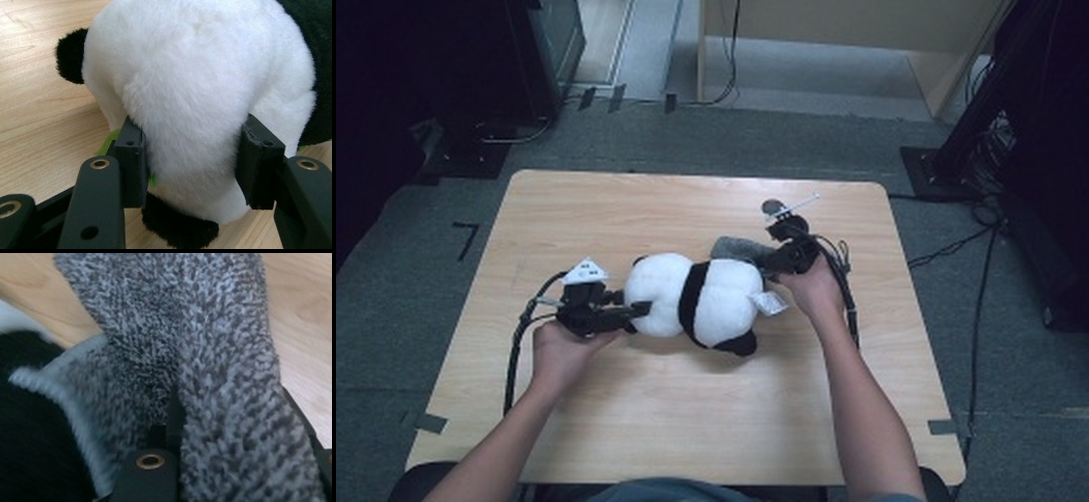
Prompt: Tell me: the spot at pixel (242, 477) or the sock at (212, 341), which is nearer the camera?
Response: spot at pixel (242, 477)

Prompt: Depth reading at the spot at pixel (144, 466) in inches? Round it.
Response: 3

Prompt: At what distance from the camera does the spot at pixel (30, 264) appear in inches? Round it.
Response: 8

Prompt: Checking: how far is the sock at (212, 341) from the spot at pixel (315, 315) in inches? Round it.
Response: 4

